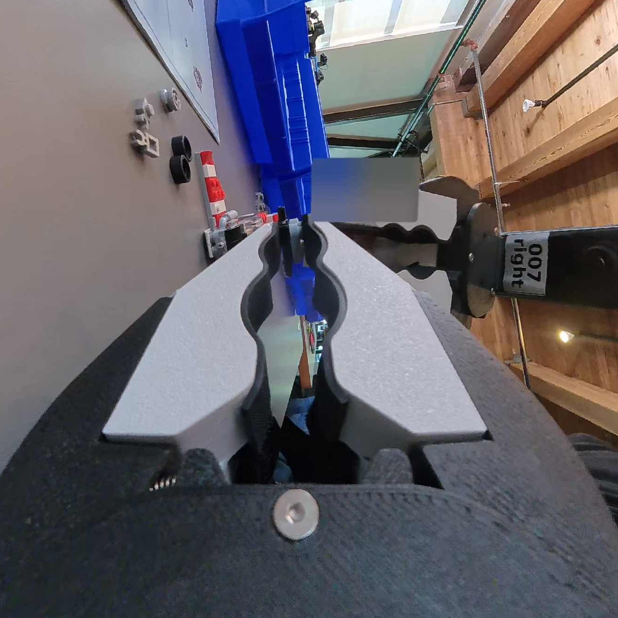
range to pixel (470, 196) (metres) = 0.2
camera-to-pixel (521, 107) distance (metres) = 4.2
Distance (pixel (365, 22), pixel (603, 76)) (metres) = 2.3
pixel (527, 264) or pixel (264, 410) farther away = pixel (527, 264)
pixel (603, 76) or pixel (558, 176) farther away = pixel (558, 176)
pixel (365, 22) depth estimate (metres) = 3.7
